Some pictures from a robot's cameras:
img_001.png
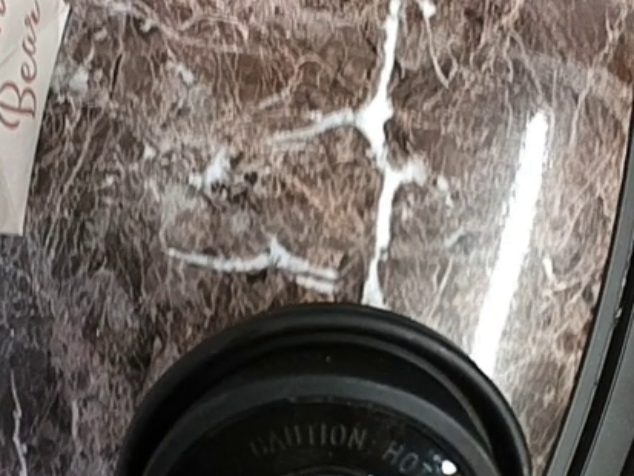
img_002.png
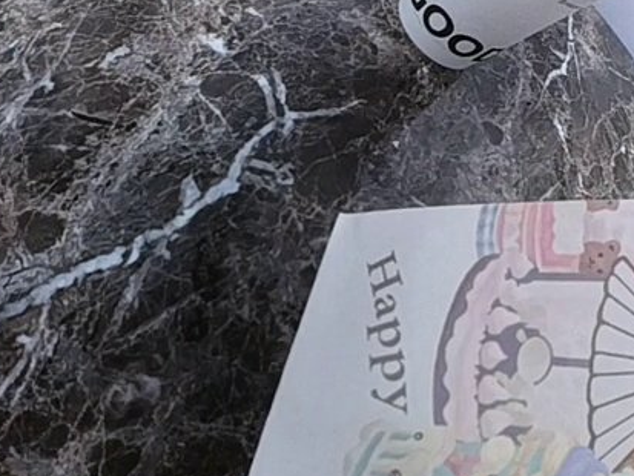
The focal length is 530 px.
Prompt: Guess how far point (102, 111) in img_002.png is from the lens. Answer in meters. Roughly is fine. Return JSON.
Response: {"answer_m": 0.19}

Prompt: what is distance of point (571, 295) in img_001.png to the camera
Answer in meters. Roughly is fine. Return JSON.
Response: {"answer_m": 0.20}

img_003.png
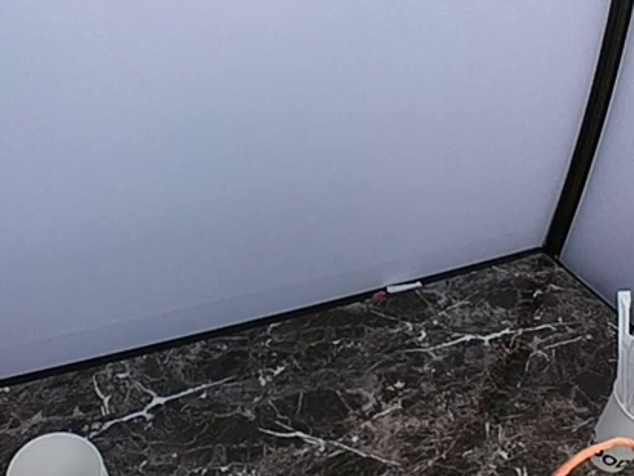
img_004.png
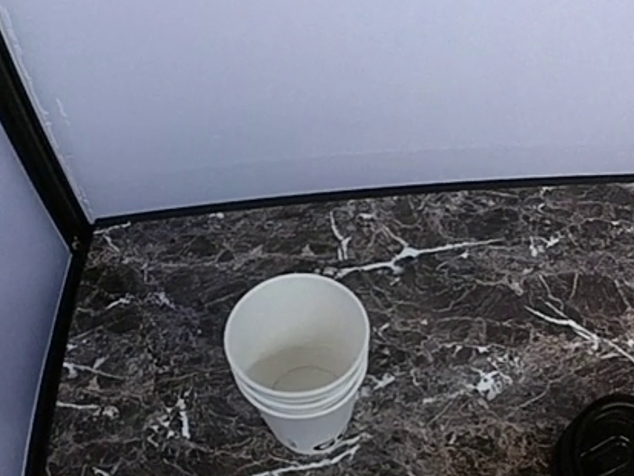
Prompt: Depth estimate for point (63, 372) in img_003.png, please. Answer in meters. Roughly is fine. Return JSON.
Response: {"answer_m": 0.63}

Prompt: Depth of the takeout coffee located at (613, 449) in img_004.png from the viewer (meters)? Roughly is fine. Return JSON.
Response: {"answer_m": 0.33}

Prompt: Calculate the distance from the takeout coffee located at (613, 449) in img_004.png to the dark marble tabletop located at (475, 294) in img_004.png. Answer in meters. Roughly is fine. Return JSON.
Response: {"answer_m": 0.21}

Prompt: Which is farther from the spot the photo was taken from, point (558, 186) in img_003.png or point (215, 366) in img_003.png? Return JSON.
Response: {"answer": "point (558, 186) in img_003.png"}

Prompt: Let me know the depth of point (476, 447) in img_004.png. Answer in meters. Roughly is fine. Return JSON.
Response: {"answer_m": 0.39}

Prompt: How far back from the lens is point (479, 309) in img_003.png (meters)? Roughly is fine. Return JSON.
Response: {"answer_m": 0.80}

